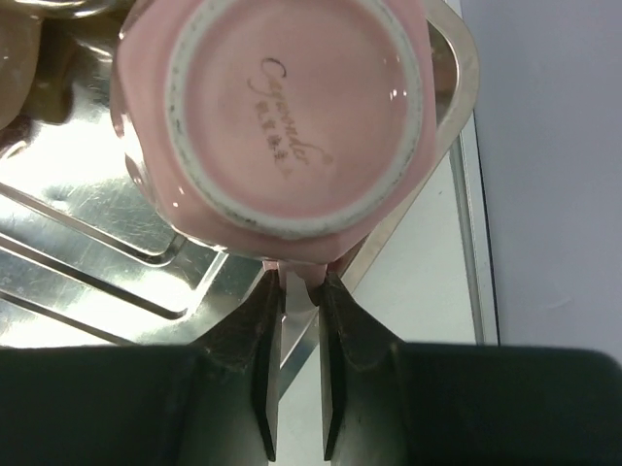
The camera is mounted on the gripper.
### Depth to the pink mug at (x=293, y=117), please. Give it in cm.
around 7.7 cm

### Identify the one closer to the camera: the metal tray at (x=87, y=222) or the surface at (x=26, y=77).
the surface at (x=26, y=77)

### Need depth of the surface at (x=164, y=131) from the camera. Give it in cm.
around 7.2 cm

